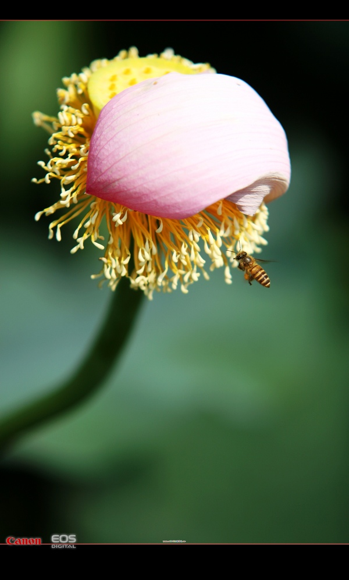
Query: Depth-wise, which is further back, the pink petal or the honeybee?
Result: honeybee
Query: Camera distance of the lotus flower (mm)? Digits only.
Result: 191
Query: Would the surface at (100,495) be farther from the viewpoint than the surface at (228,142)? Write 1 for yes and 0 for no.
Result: 1
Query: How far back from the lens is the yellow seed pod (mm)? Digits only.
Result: 222
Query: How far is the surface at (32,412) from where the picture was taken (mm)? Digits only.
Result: 255
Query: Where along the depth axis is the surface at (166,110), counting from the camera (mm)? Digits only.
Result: 193
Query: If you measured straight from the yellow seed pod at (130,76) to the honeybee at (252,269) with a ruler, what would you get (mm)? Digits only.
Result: 62
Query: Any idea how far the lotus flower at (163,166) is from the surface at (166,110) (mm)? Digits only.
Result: 14
